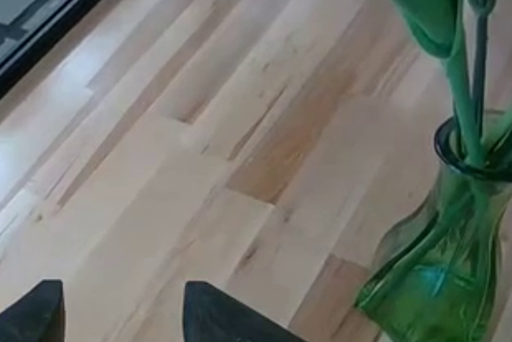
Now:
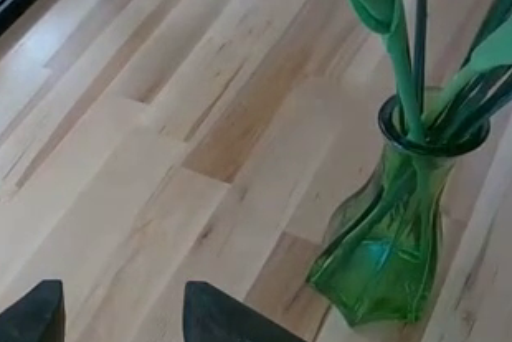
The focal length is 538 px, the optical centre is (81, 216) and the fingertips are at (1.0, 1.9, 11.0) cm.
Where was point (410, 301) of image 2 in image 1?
[466, 329]
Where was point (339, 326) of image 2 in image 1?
out of view
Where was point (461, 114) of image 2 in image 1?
out of view
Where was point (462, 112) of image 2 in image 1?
out of view
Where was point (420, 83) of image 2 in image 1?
[479, 106]
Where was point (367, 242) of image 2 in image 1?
[420, 267]
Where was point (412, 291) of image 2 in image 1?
[468, 319]
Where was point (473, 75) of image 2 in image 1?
out of view
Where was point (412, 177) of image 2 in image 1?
[469, 202]
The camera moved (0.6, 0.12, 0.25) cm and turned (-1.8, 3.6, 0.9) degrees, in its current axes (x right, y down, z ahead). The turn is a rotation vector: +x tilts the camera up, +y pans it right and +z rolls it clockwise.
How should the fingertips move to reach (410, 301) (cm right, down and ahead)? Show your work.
Match in image 1: (466, 329)
Lens distortion: small
Without the rotation = (466, 329) rotated by (1.8, -3.6, -0.9) degrees = (417, 302)
Shift in x = 417 - 410 = 7 px, too small to triangulate
Depth: about 27.4 cm
Right of the camera: about 17.0 cm
Down from the camera: about 4.4 cm
From the fingertips = (right, down, depth) - fingertips = (17.0, 4.4, 27.4) - (1.0, 1.9, 11.0) = (16.0, 2.5, 16.4) cm
Is that point where the fingertips would close? no
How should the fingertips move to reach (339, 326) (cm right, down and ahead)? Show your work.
Match in image 1: out of view, so can't triangulate
Depth: about 29.1 cm
Right of the camera: about 14.1 cm
Down from the camera: about 6.0 cm
From the fingertips = (right, down, depth) - fingertips = (14.1, 6.0, 29.1) - (1.0, 1.9, 11.0) = (13.1, 4.1, 18.1) cm
Is that point where the fingertips would close? no
